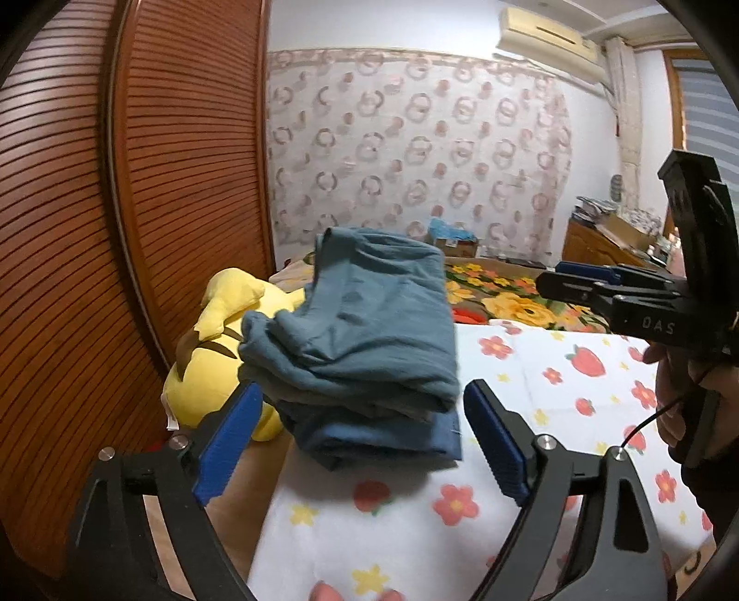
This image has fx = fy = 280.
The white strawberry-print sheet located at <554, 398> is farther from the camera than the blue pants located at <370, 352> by 12.2 centimeters.
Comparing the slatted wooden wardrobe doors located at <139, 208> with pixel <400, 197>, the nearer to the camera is the slatted wooden wardrobe doors located at <139, 208>.
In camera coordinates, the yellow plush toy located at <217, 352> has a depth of 44.4 centimeters.
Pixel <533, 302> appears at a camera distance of 108.7 centimeters.
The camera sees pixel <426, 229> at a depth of 198.8 centimeters.
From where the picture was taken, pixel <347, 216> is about 202.3 centimeters away.
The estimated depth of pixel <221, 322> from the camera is 48.1 centimeters.
